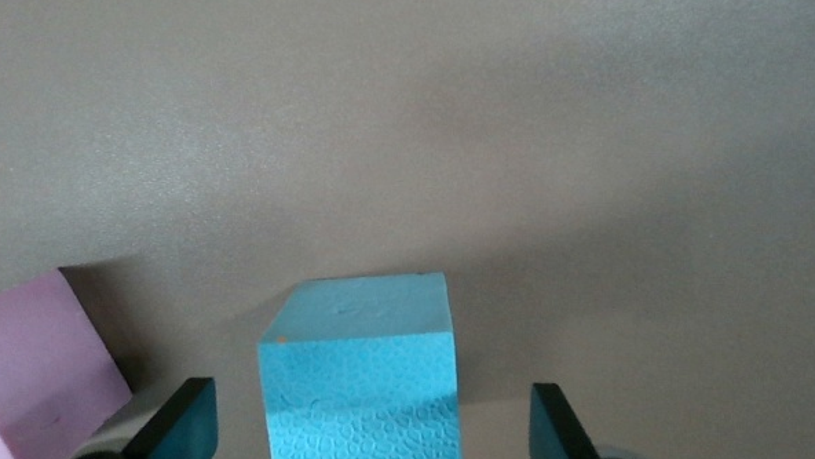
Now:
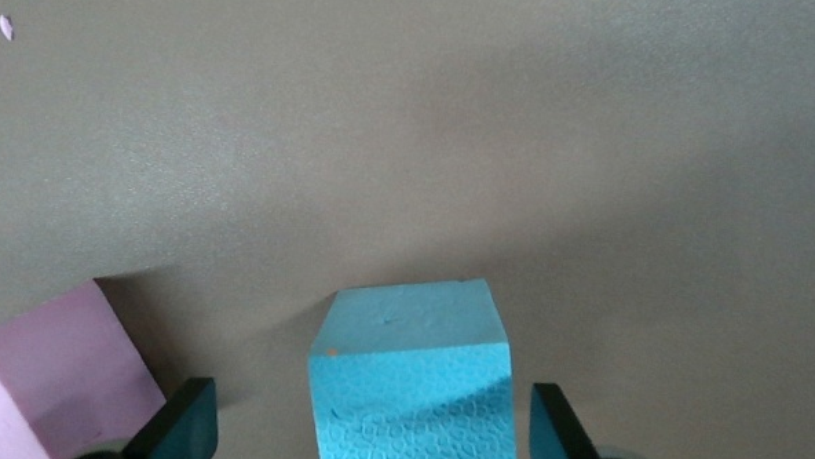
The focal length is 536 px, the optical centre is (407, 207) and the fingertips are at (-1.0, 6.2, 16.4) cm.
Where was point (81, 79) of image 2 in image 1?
[47, 70]
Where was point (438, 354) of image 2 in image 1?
[384, 343]
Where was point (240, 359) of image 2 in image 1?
[202, 348]
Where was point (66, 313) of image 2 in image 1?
[30, 302]
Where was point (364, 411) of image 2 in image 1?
[312, 398]
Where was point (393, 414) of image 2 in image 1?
[340, 401]
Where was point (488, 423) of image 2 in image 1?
[433, 411]
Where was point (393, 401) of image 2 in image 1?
[341, 388]
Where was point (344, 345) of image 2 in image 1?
[295, 333]
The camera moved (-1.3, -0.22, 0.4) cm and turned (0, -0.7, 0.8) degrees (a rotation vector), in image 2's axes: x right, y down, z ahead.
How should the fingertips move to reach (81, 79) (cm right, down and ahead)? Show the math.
In image 1: (47, 70)
Lens distortion: small
With the camera's turn undone = (47, 70) rotated by (0, 0.7, -0.8) degrees = (55, 76)
Disparity in x = 55 - 81 = -26 px
Pixels from centre = 55 - 407 = -352 px
Depth = (focal length * move right - pixels from centre * move ahead) / disparity = (536 * (-1.3) - (-352) * 0.4) / (-26) = (-696.8 - (-140.8)) / (-26) = -556 / (-26) = 21.4 cm
Right of the camera ~ -13.2 cm
Down from the camera ~ -5.2 cm
From the fingertips = (right, down, depth) - fingertips = (-13.2, -5.2, 21.4) - (-1.0, 6.2, 16.4) = (-12.2, -11.4, 5.0) cm
Is that point where the fingertips would close? no
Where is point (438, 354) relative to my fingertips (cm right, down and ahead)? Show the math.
In image 1: (384, 343)
Lens distortion: small
With the camera's turn undone = (384, 343) rotated by (0, 0.7, -0.8) degrees = (392, 343)
Disparity in x = 392 - 438 = -46 px
Pixels from centre = 392 - 407 = -15 px
Depth = (focal length * move right - pixels from centre * move ahead) / disparity = (536 * (-1.3) - (-15) * 0.4) / (-46) = (-696.8 - (-6)) / (-46) = -690.8 / (-46) = 15.0 cm
Right of the camera = (x - centre x) * depth / focal length = (438 - 407) * 15.0 / 536 = 0.9 cm
Down from the camera = (y - centre y) * depth / focal length = (354 - 207) * 15.0 / 536 = 4.1 cm
From the fingertips = (right, down, depth) - fingertips = (0.9, 4.1, 15.0) - (-1.0, 6.2, 16.4) = (1.9, -2.1, -1.4) cm
Is that point where the fingertips would close? no
